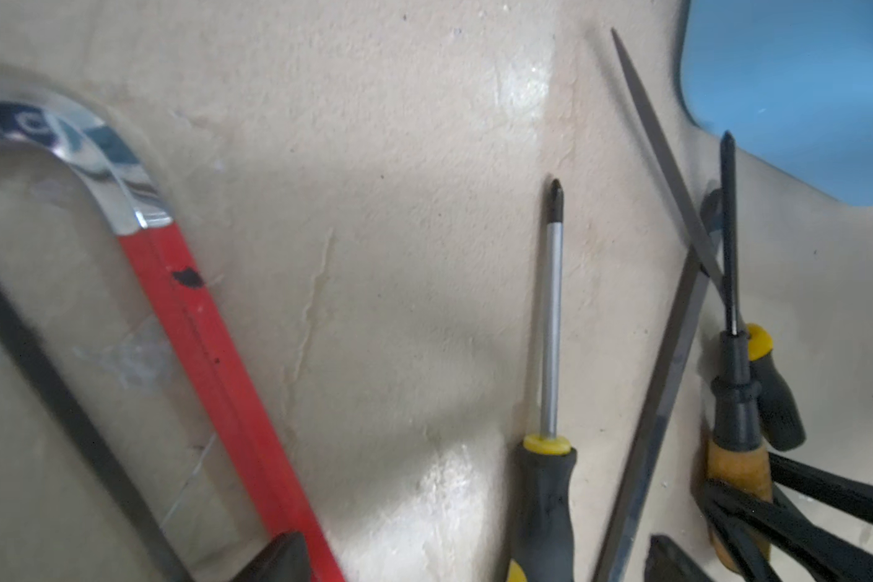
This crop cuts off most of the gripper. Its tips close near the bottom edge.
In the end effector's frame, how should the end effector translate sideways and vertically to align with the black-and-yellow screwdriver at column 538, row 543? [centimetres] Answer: right 2.0 cm / down 2.1 cm
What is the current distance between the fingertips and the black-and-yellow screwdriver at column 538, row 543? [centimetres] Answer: 3.6 cm
